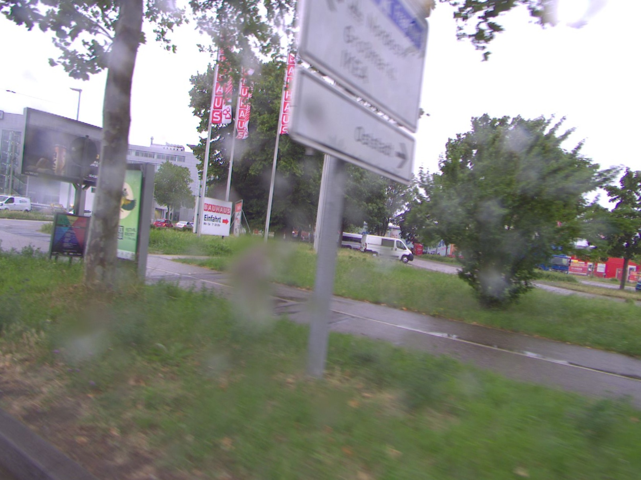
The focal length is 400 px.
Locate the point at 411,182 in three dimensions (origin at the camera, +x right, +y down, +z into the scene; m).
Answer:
(0.95, -0.58, 4.09)

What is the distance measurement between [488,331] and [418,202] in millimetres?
3881

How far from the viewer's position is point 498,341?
7.10 meters

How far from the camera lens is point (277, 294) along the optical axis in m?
9.60

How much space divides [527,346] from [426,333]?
1.79m

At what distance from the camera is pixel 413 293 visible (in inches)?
466

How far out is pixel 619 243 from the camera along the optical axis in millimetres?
24432

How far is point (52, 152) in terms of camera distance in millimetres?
18545

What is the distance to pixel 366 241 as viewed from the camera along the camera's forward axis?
119ft

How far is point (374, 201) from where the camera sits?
37.3m

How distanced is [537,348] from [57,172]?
2054cm

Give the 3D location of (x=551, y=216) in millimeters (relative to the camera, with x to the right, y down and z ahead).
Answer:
(6031, -589, 10129)

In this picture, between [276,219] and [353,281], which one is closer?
[353,281]

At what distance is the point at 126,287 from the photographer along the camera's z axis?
220 inches

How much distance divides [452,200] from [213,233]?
1552 cm

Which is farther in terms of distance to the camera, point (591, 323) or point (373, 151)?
point (591, 323)

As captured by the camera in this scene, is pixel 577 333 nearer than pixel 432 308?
Yes

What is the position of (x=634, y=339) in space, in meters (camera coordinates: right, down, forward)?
(6.40, 1.95, 7.82)

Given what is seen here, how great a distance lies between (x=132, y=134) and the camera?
547 centimetres

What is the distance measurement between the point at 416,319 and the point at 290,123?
254 inches

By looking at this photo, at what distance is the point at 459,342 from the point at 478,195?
412 centimetres

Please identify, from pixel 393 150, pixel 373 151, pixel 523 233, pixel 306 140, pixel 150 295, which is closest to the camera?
pixel 306 140

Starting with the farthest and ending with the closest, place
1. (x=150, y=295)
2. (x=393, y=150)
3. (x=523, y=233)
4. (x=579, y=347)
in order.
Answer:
1. (x=523, y=233)
2. (x=579, y=347)
3. (x=150, y=295)
4. (x=393, y=150)
